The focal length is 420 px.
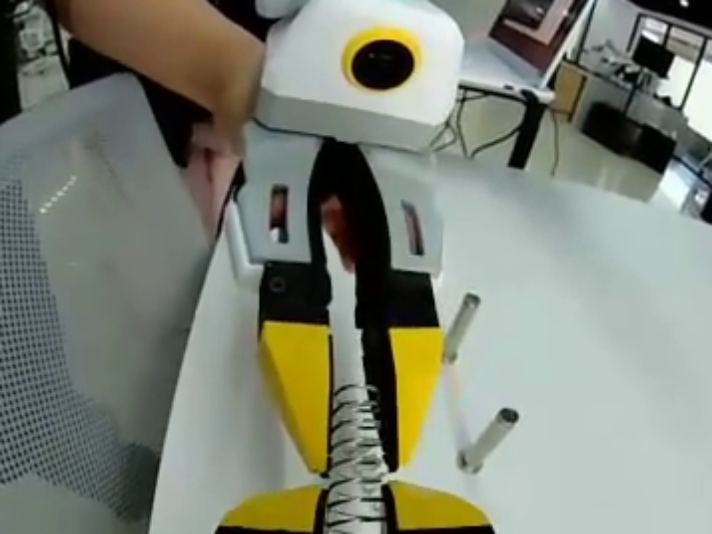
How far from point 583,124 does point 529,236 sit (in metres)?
4.827

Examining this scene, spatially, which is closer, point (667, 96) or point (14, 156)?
point (14, 156)

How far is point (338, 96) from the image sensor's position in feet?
0.476

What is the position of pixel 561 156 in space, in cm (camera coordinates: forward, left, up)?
(337.6, -182.7, 101.6)

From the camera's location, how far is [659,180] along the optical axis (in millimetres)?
3825

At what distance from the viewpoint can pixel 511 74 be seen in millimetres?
521

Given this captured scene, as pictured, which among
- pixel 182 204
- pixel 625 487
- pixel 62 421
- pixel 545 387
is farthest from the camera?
pixel 182 204

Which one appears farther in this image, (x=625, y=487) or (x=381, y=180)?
(x=625, y=487)

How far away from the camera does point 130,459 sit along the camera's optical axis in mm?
214

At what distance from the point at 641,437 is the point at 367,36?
1.120 feet

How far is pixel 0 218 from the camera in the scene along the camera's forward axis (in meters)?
0.162

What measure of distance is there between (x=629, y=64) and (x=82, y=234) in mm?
5557

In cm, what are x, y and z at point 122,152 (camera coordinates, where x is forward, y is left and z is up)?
(26.1, 16.4, 8.5)

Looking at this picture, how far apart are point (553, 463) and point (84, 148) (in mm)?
373

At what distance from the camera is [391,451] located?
0.126 meters

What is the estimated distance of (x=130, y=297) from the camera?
255 millimetres

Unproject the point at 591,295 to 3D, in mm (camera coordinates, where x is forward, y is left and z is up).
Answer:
(411, -257, -26)

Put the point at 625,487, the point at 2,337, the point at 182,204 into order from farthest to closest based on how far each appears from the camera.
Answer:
the point at 182,204 → the point at 625,487 → the point at 2,337

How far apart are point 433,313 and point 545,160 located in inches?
137.93

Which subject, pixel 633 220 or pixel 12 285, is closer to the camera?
pixel 12 285

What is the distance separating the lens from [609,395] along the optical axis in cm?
29.8

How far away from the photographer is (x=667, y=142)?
3797 mm

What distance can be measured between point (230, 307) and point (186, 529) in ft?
0.558
